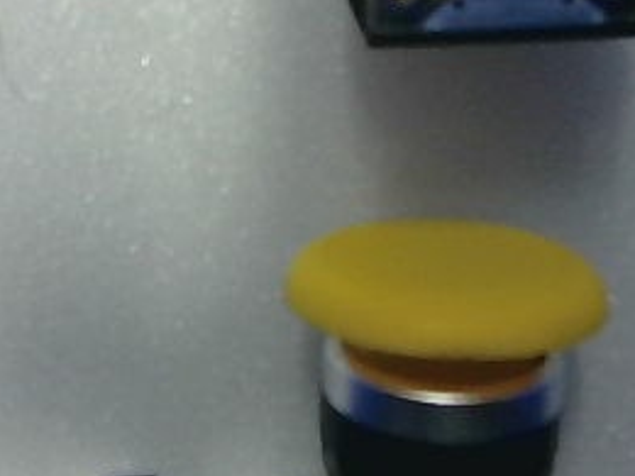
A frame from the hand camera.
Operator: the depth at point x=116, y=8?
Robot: 149 mm
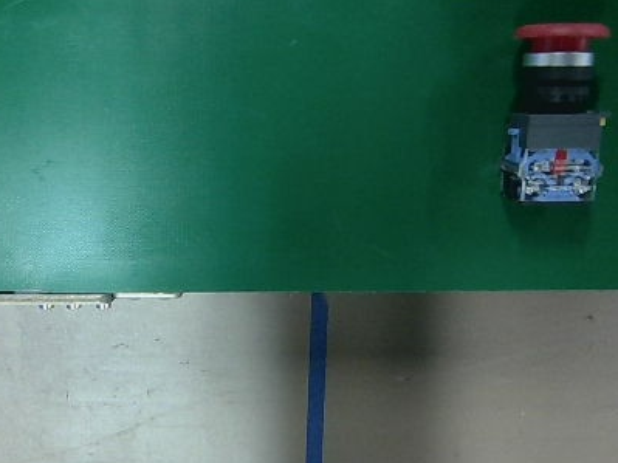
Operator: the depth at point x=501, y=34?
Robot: 346 mm
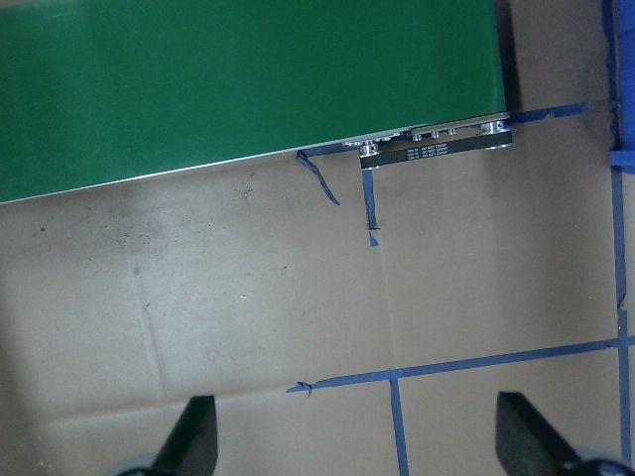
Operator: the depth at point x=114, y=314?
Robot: 479 mm
